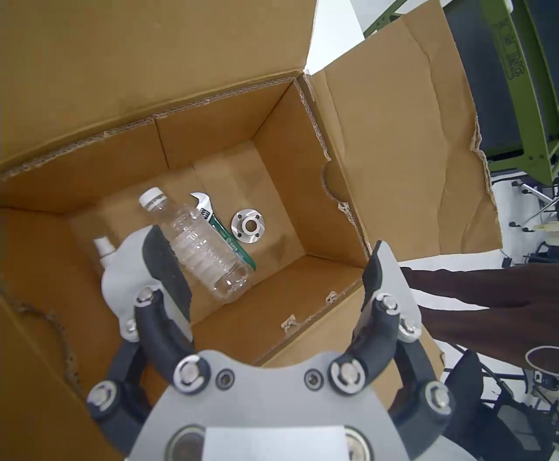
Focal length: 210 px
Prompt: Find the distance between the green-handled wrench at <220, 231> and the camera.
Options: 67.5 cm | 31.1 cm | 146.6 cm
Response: 31.1 cm

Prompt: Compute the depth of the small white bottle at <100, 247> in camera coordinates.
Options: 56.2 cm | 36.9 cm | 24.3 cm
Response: 24.3 cm

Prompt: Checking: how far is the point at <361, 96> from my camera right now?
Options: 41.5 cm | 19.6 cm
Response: 19.6 cm

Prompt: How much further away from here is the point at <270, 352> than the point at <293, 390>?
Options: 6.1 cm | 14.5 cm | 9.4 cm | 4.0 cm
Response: 14.5 cm

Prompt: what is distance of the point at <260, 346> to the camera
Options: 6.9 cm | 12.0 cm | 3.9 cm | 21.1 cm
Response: 21.1 cm

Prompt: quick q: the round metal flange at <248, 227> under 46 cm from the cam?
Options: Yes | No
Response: Yes

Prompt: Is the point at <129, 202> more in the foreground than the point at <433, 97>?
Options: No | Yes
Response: No

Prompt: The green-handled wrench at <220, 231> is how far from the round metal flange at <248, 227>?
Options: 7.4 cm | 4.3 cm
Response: 4.3 cm

